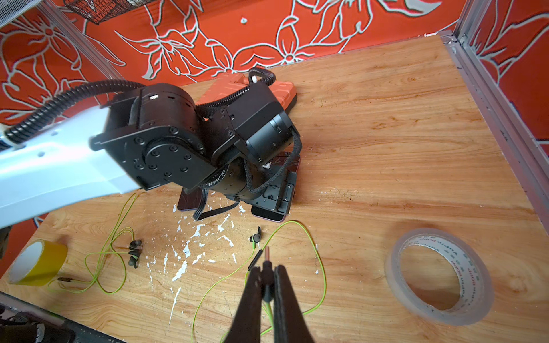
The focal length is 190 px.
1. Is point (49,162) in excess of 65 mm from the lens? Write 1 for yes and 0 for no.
1
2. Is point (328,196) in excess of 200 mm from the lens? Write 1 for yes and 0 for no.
1
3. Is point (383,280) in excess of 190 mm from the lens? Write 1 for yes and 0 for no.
1
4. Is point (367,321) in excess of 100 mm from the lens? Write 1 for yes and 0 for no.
1
